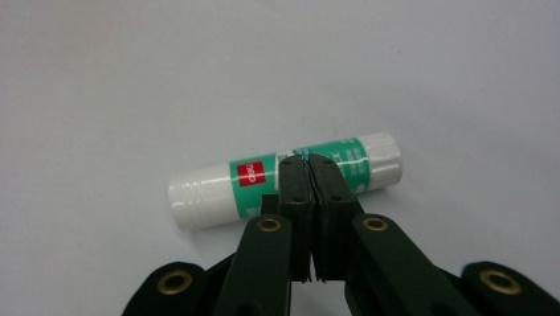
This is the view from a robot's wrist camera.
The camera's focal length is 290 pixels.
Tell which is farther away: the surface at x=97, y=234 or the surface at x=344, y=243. The surface at x=97, y=234
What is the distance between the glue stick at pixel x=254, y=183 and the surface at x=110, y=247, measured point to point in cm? 7.4 cm
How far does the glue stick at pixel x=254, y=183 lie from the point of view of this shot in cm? 11.6 cm
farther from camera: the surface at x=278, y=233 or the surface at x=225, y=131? The surface at x=225, y=131
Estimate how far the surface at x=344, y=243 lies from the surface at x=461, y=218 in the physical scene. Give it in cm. 8.9 cm
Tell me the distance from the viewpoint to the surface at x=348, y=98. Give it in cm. 16.6 cm
